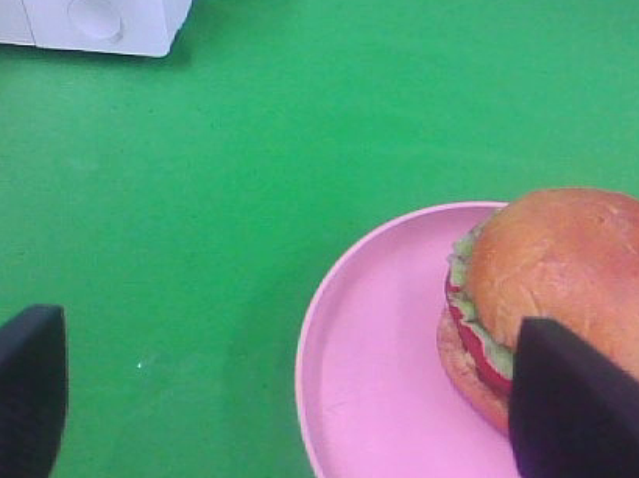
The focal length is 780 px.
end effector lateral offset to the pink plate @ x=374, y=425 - 4.1 centimeters right.
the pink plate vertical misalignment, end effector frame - 18.3 centimeters down.
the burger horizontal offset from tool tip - 12.1 centimeters right.
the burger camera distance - 32.7 centimeters.
